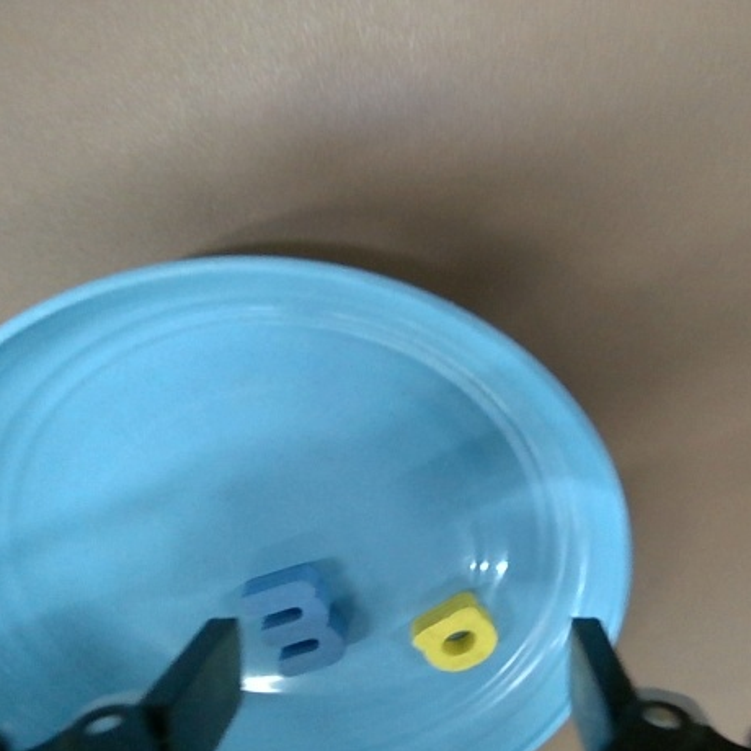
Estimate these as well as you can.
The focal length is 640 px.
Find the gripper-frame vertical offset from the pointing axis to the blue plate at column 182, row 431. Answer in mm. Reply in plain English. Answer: The gripper's vertical error to the blue plate at column 182, row 431, expressed in its own frame, is 53 mm up.
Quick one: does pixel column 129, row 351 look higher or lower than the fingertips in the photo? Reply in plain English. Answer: In the photo, pixel column 129, row 351 appears higher than the fingertips.
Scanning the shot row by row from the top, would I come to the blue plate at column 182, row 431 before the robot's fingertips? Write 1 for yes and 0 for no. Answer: 1.
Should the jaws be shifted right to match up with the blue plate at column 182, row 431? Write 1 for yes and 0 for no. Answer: 0
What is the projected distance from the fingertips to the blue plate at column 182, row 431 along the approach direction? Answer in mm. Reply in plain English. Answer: Depth-wise, along the approach, the blue plate at column 182, row 431 lies in front of the fingers by 11 mm.
